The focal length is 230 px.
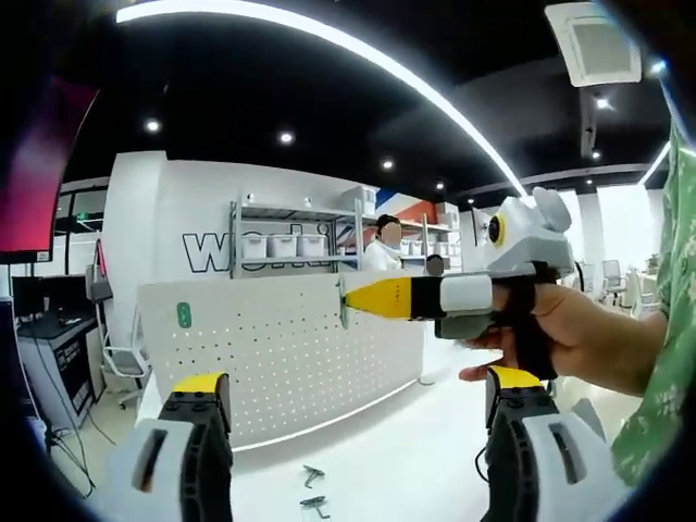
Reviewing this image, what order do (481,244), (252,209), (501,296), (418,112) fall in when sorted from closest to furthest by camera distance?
(501,296), (481,244), (252,209), (418,112)

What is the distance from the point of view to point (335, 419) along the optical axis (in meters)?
0.481

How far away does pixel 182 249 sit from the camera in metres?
2.088

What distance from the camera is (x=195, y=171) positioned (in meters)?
2.156

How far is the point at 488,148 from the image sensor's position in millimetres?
2308

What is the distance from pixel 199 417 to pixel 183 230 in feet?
9.317

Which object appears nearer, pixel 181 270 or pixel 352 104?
pixel 181 270

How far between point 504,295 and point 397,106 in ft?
9.471

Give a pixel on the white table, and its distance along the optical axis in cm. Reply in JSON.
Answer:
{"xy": [414, 457], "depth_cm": 32.7}

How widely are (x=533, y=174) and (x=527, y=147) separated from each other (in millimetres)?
1247

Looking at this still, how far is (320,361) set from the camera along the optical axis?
466 millimetres

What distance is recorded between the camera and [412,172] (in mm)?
3932

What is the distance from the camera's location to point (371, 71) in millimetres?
1676

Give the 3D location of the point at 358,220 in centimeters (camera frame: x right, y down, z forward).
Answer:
(5.4, -57.1, 282.3)

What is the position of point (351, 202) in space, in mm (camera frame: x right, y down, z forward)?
(-31, -891, 3156)

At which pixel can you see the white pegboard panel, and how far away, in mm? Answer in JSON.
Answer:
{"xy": [272, 348], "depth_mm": 404}

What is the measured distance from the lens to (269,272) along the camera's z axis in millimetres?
2755

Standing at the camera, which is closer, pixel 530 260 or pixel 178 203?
pixel 530 260

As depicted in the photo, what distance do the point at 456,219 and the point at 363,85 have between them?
12.606 feet
